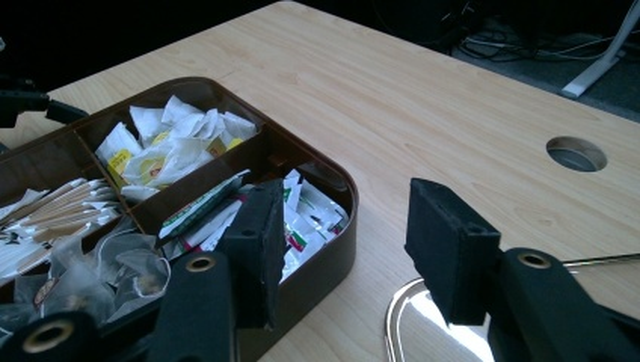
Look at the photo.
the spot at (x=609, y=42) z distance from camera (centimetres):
162.4
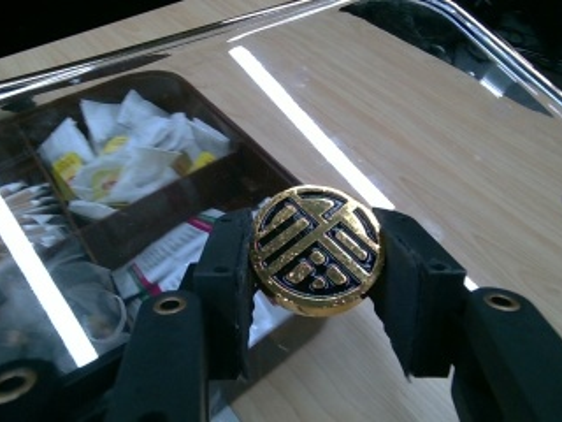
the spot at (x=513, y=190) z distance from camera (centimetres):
32.3
